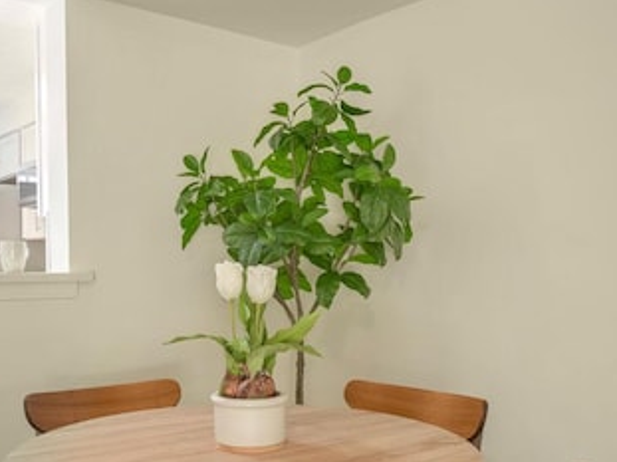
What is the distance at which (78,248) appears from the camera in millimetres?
2542

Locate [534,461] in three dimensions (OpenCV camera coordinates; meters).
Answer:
(0.74, 0.77, 2.35)

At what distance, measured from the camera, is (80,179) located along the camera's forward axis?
256 cm

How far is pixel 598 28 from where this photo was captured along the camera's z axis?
7.50 feet

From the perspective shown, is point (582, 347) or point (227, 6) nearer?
point (582, 347)

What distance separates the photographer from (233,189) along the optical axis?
2.41 meters

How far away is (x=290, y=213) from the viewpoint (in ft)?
7.55

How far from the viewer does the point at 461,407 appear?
2.04 m

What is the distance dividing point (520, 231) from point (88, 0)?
176 centimetres

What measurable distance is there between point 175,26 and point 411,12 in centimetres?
94

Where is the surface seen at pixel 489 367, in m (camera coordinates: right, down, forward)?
(0.63, 0.48, 2.50)

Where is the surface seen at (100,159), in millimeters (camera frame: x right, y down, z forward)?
(-788, -267, 2625)

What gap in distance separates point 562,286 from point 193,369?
1.45 metres

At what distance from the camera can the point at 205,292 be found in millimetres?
2926

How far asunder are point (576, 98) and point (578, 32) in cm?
20

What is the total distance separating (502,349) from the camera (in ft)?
8.08

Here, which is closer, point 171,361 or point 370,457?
point 370,457

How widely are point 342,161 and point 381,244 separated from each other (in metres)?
0.33

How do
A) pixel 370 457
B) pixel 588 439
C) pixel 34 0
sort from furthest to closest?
1. pixel 34 0
2. pixel 588 439
3. pixel 370 457

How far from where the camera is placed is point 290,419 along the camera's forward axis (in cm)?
196

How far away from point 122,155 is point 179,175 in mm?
237

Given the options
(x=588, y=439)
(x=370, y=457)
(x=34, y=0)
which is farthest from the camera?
(x=34, y=0)

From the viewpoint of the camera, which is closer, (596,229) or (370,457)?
(370,457)
